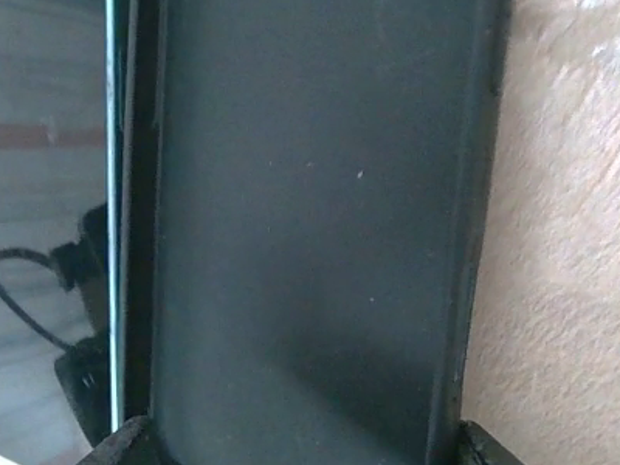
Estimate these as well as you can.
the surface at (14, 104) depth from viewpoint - 155 millimeters
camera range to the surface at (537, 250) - 93 millimeters
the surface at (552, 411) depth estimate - 93 millimeters
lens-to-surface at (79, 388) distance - 148 millimeters
